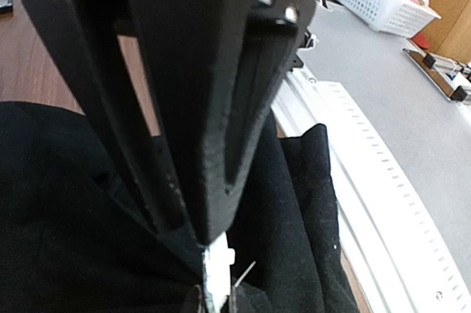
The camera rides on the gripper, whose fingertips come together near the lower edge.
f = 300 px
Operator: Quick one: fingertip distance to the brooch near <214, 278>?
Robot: approx. 1.7 cm
